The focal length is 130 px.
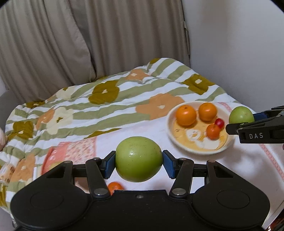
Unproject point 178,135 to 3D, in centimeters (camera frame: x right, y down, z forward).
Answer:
(10.2, 3.3, 34.3)

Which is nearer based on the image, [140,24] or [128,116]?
[128,116]

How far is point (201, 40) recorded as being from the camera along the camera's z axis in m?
0.971

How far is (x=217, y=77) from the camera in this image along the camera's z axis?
3.292ft

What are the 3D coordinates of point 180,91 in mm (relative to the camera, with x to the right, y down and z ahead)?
(256, -198, 788)

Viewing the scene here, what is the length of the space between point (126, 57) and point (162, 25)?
20.30 inches

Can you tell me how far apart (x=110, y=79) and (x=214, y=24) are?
104.3 cm

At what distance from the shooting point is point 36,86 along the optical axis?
1.122 metres

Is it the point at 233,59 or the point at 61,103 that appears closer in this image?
the point at 233,59

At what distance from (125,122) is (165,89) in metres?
0.350

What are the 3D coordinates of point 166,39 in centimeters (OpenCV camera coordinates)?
(28.7, -89.0, 118.4)

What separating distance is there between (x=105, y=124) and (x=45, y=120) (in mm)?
561

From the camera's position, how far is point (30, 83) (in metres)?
1.053

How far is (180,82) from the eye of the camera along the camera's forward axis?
89.0cm

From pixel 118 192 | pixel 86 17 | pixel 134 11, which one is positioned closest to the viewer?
pixel 118 192

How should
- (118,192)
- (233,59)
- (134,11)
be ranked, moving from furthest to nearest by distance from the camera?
(134,11) > (233,59) > (118,192)

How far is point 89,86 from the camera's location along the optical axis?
41.91 inches

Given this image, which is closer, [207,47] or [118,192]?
[118,192]

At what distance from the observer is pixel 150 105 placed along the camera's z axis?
76.9 cm

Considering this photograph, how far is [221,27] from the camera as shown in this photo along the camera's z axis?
66.4cm

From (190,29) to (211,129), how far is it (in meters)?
1.272

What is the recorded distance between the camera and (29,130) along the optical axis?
2.595 ft

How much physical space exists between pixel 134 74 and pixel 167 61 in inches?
12.16
